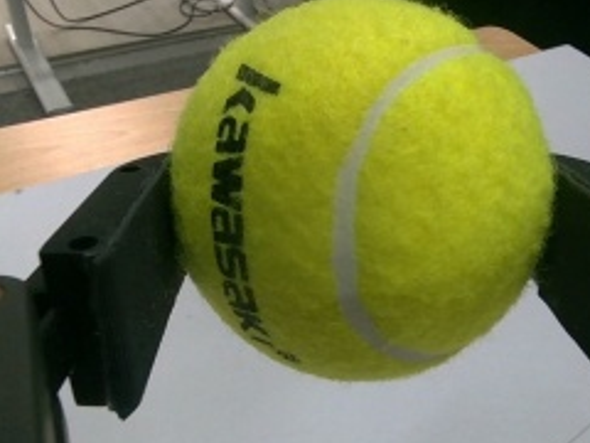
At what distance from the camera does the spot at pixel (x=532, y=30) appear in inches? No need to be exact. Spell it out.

Fifty-two inches

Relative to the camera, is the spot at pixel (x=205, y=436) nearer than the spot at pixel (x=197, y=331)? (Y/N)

Y

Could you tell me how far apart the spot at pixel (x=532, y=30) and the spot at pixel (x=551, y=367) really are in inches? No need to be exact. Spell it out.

Fifty inches

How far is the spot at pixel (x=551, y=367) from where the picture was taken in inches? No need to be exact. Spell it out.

Twelve inches

